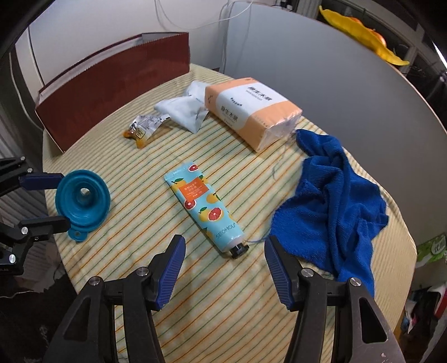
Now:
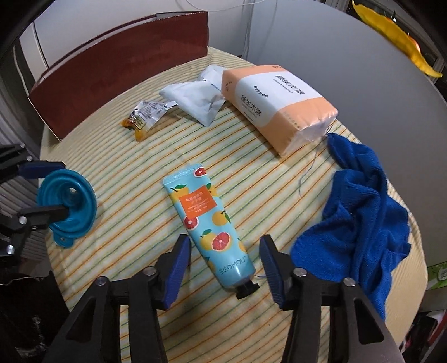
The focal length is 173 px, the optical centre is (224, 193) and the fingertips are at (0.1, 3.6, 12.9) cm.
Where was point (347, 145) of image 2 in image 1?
[313, 137]
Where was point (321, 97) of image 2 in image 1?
[287, 100]
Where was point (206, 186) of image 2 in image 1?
[199, 177]
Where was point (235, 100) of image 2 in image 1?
[216, 110]
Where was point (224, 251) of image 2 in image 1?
[218, 220]
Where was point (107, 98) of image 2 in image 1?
[105, 113]
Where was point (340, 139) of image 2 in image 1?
[308, 133]
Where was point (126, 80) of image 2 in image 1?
[121, 97]
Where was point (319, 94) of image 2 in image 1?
[285, 98]
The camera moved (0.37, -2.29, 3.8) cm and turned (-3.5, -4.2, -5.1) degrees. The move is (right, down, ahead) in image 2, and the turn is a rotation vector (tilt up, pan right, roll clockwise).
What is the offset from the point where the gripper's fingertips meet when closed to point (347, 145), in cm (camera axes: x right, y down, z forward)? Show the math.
In image 1: (313, 137)
Lens distortion: too large to triangulate
Estimated depth ≈ 15.8 cm
Right of the camera ≈ 14.3 cm
Down from the camera ≈ -5.6 cm
From the fingertips = (right, down, depth) − fingertips = (14.3, -5.6, 15.8) − (0.1, 3.6, 12.9) = (14.2, -9.2, 2.9) cm
Between the fingers? no
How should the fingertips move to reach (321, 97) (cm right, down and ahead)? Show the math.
In image 1: (287, 100)
Lens distortion: too large to triangulate
Estimated depth ≈ 14.5 cm
Right of the camera ≈ 10.7 cm
Down from the camera ≈ -10.5 cm
From the fingertips = (right, down, depth) − fingertips = (10.7, -10.5, 14.5) − (0.1, 3.6, 12.9) = (10.6, -14.1, 1.6) cm
Between the fingers? no
